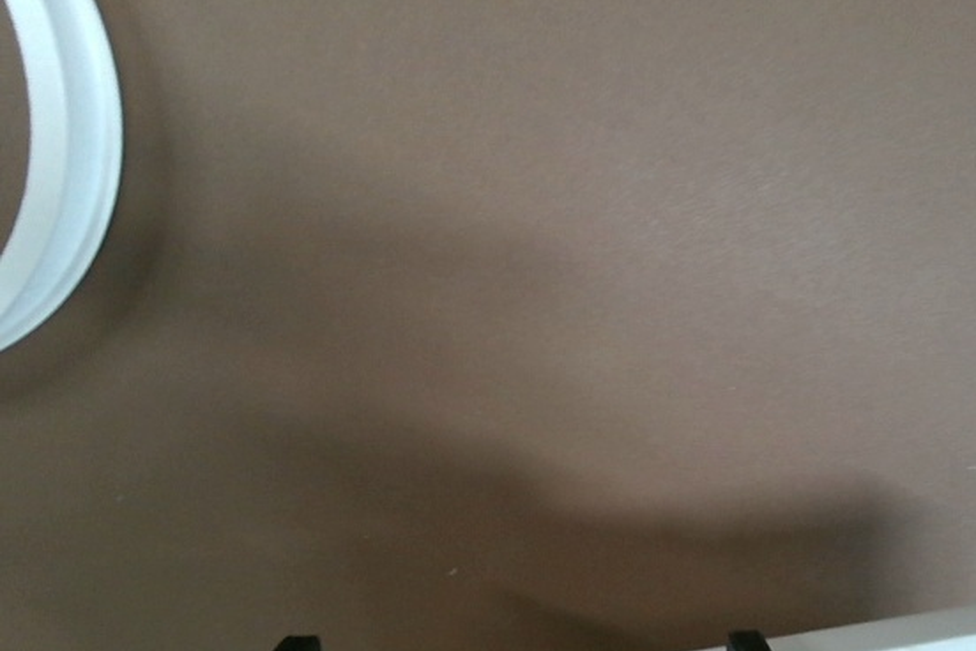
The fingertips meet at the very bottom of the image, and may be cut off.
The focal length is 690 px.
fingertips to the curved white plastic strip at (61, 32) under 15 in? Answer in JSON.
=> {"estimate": true}
